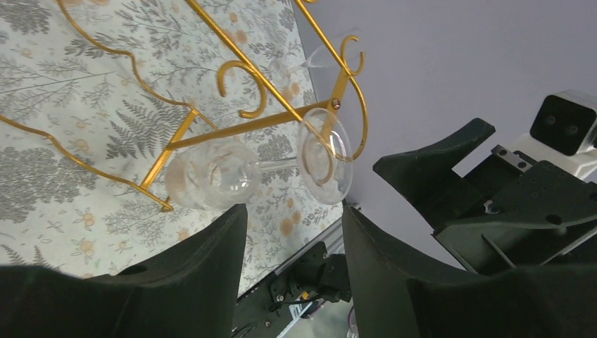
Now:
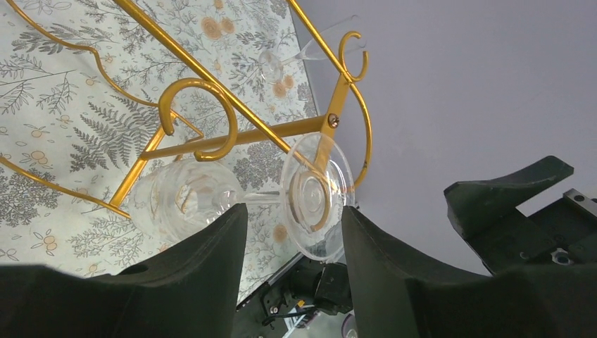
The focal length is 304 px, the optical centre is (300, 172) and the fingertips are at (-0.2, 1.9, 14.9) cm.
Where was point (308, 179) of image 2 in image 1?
[316, 144]
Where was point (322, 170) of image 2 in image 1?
[326, 139]
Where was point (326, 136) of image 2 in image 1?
[330, 113]
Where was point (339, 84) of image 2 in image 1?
[340, 76]
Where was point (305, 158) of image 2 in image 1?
[313, 127]
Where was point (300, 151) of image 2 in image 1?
[310, 122]
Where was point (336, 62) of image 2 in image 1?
[338, 58]
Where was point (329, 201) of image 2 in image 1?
[333, 163]
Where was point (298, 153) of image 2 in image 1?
[308, 123]
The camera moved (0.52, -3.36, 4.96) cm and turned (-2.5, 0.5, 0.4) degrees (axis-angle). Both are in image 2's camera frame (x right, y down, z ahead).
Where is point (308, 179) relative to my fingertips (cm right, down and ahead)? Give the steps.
Same point in image 1: (316, 144)
Lens distortion: small
Without the rotation = (316, 144) rotated by (2.5, -0.5, -0.4) degrees = (313, 130)
Disparity in y = 130 − 179 = -49 px
Pixels from centre = 130 − 172 = -42 px
Depth = (focal length × move down − pixels from centre × move ahead) / disparity = (304 × (-3.36) − (-42) × 4.96) / (-49) = (-1021.44 − (-208.32)) / (-49) = -813.12 / (-49) = 16.6 cm
Right of the camera = (x − centre x) × depth / focal length = (308 − 300) × 16.6 / 304 = 0.4 cm
Down from the camera = (y − centre y) × depth / focal length = (179 − 172) × 16.6 / 304 = 0.4 cm
Offset = (right, down, depth) − fingertips = (0.4, 0.4, 16.6) − (-0.2, 1.9, 14.9) = (0.6, -1.5, 1.7) cm
Between the fingers? no
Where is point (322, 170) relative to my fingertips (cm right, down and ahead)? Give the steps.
Same point in image 1: (326, 139)
Lens distortion: small
Without the rotation = (326, 139) rotated by (2.5, -0.5, -0.4) degrees = (323, 125)
Disparity in y = 125 − 170 = -45 px
Pixels from centre = 125 − 172 = -47 px
Depth = (focal length × move down − pixels from centre × move ahead) / disparity = (304 × (-3.36) − (-47) × 4.96) / (-45) = (-1021.44 − (-233.12)) / (-45) = -788.32 / (-45) = 17.5 cm
Right of the camera = (x − centre x) × depth / focal length = (322 − 300) × 17.5 / 304 = 1.3 cm
Down from the camera = (y − centre y) × depth / focal length = (170 − 172) × 17.5 / 304 = -0.1 cm
Offset = (right, down, depth) − fingertips = (1.3, -0.1, 17.5) − (-0.2, 1.9, 14.9) = (1.5, -2.0, 2.6) cm
Between the fingers? no
